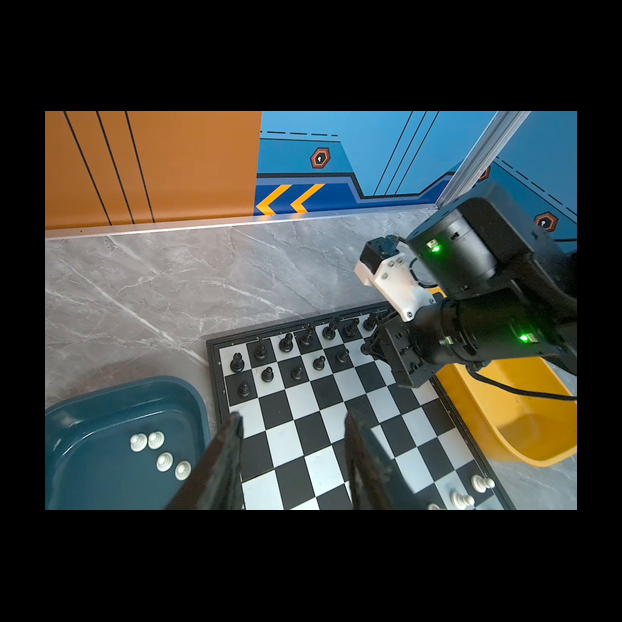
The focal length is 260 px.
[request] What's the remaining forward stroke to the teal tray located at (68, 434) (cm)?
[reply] 10.8 centimetres
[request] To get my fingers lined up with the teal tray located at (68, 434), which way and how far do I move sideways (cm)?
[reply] 22.9 centimetres left
